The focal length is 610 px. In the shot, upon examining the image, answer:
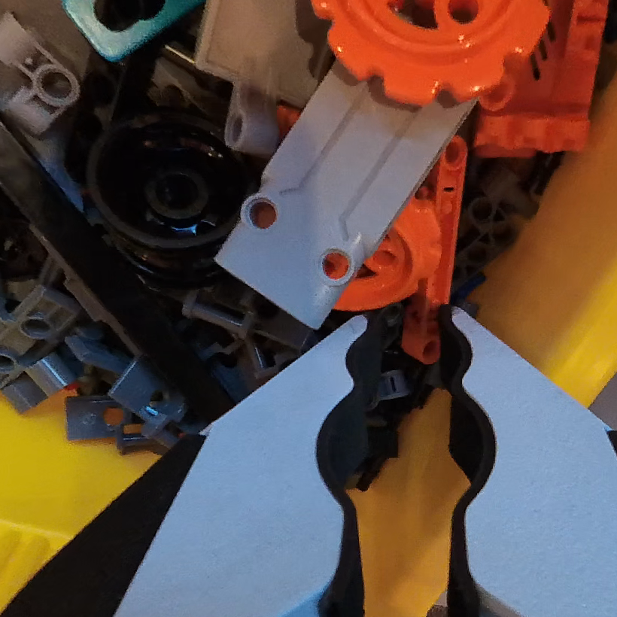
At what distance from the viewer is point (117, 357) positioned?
0.504ft

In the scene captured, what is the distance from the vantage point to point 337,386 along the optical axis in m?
0.106

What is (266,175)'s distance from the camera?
12.1 centimetres

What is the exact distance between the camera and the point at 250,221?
123mm

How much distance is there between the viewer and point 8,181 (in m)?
0.127

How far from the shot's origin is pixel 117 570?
0.076 meters

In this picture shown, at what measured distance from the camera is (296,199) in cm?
12.1
